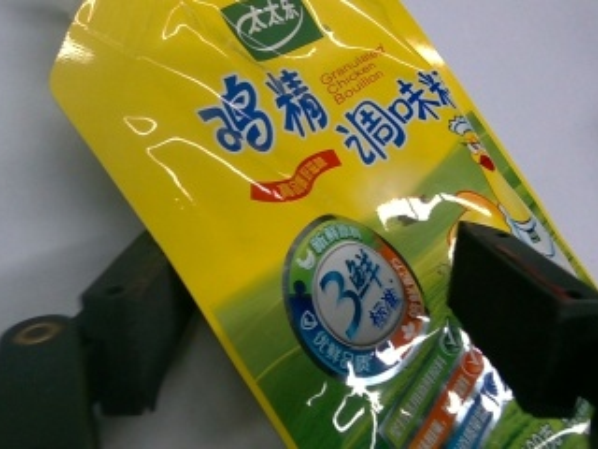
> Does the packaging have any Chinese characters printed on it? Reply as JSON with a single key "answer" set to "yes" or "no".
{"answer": "yes"}
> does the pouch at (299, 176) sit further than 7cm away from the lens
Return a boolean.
true
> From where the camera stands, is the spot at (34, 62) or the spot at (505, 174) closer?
the spot at (34, 62)
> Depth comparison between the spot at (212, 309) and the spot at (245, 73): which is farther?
the spot at (245, 73)
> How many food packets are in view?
Just one
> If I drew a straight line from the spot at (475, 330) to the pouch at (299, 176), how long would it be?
~5.7cm
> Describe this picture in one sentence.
A shiny yellow and green packet of granulated chicken bouillon lies on a pale surface, with black gripper fingers on either side of it.
